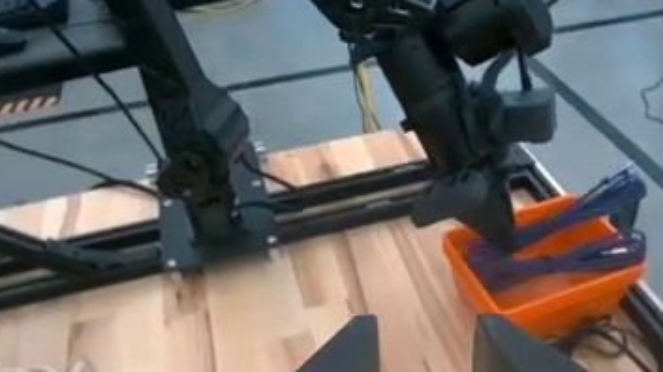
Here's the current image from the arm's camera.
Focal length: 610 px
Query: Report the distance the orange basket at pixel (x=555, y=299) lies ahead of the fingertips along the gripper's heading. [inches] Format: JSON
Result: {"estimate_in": 14.5}
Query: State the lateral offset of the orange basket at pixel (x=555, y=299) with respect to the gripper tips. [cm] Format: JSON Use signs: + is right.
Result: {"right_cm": 14.2}
